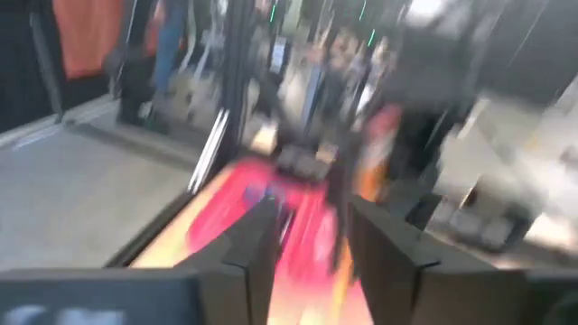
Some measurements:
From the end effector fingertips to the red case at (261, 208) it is 2.6 cm.
